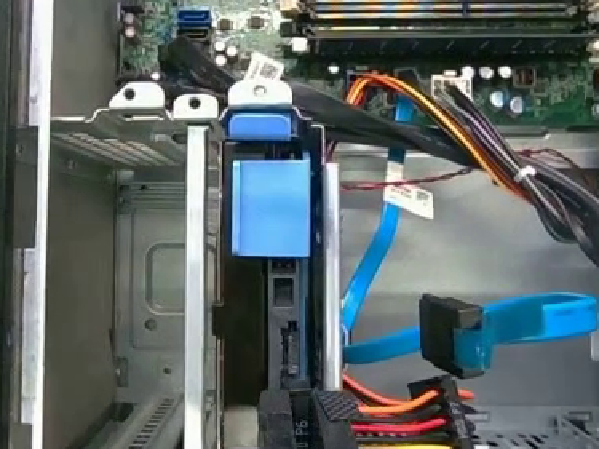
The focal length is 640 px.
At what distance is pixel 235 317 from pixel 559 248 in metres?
0.218

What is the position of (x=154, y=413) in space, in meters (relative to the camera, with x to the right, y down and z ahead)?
(-0.065, 0.084, 0.287)

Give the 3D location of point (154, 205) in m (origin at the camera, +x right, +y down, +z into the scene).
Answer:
(-0.075, -0.010, 0.326)

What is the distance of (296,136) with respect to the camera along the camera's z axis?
0.174 m

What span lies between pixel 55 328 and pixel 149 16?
0.166 meters

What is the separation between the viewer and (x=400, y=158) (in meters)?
0.272

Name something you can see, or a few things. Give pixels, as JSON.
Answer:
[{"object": "blue data cable", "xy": [523, 321]}]

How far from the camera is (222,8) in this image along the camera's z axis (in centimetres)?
31.2

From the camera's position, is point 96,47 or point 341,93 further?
point 341,93

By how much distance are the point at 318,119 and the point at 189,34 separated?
9.8 cm

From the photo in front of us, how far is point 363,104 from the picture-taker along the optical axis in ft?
0.925

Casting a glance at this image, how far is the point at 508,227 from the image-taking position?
0.334m

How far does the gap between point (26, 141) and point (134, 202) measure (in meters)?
0.167

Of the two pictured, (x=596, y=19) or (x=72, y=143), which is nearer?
(x=72, y=143)

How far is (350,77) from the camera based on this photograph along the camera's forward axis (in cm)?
29.3

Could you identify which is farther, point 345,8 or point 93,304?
point 345,8

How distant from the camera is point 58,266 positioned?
23.4 cm

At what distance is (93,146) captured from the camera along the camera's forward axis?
0.757 feet
